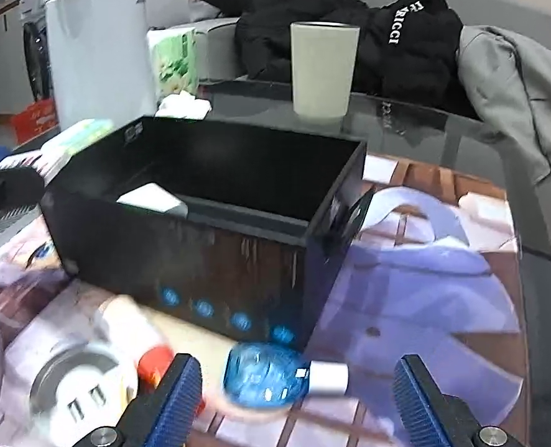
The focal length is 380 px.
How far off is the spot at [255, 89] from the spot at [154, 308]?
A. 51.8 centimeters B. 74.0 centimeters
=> A
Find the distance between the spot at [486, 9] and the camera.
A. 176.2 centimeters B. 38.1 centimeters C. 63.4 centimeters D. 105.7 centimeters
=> D
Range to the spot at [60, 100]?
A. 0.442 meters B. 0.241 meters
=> A
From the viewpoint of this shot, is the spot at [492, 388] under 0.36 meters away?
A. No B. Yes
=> B
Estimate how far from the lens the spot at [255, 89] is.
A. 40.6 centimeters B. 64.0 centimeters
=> B
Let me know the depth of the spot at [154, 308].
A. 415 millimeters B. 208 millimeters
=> B
